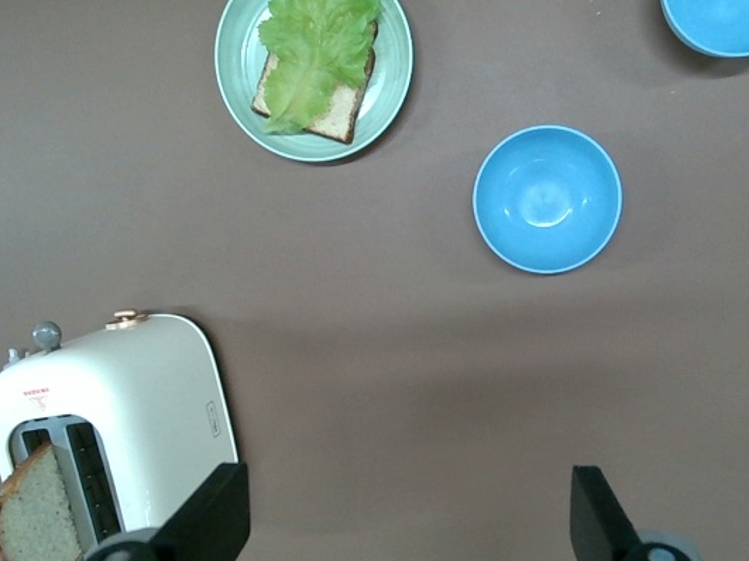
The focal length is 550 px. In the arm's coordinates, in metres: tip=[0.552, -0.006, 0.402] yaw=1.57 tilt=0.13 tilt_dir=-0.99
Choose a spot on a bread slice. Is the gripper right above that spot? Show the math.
Bread slice: pixel (41, 510)
Spot straight below the gripper: (481, 267)
Error right in the picture ≈ -0.354 m
Error up in the picture ≈ -0.170 m
Picture right, in the arm's axes = (cos(yaw), sin(yaw)) = (cos(1.57), sin(1.57)) = (0.001, 1.000)
Picture up, in the arm's axes = (-sin(yaw), cos(yaw)) = (-1.000, 0.001)
Move = error right × picture right + error up × picture up = -0.354 × (0.001, 1.000) + (-0.170) × (-1.000, 0.001) = (0.170, -0.354) m
Goal = tip + move = (0.552, -0.006) + (0.170, -0.354) = (0.722, -0.360) m
Distance to move = √(0.170² + (-0.354)²) = 0.393 m
Lined up (within 0.02 m)? 0.393 ≥ 0.02, so no
